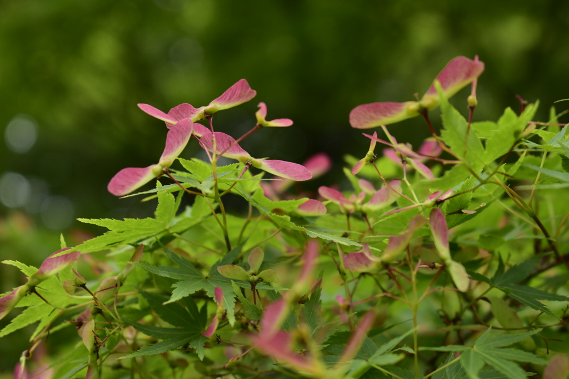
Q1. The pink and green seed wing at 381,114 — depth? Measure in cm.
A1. 11.1

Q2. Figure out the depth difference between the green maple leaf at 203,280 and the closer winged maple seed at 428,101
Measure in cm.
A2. 2.1

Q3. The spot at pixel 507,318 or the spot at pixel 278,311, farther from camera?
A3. spot at pixel 507,318

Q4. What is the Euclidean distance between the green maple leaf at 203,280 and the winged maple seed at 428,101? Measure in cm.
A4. 7.6

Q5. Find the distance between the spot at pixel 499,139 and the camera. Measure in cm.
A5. 11.2

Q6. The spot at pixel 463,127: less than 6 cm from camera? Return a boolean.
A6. false

